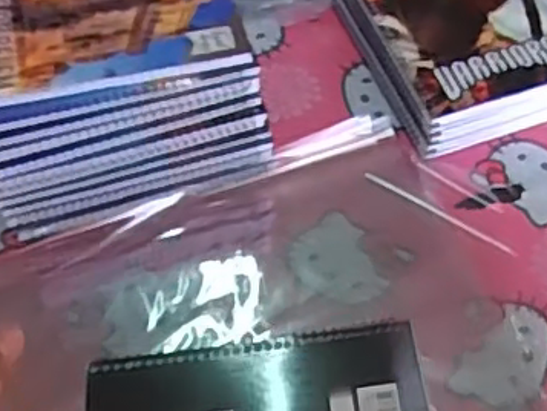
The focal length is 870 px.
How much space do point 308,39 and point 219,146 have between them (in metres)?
0.170

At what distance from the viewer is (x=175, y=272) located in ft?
2.149

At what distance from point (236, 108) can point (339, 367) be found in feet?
0.688

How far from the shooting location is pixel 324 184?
0.685 m

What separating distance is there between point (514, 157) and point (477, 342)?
17.7cm

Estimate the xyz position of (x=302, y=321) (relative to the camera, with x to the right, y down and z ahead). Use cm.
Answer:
(2.1, 8.3, 62.4)

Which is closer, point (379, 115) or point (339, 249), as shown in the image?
point (339, 249)

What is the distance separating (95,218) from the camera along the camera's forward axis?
689 mm

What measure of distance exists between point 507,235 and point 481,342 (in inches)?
3.75

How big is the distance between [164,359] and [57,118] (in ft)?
0.603

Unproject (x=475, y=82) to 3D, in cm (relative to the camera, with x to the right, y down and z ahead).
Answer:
(16.0, -9.7, 67.4)

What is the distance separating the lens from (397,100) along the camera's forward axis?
71.6 centimetres

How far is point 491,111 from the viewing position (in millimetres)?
665

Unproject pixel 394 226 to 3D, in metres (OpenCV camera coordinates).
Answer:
(0.093, 0.016, 0.656)

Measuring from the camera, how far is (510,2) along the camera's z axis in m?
0.725

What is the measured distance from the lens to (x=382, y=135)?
0.712 m

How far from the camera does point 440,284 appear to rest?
0.624 metres

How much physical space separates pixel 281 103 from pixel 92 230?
7.32 inches

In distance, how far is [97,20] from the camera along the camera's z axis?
63.8 cm
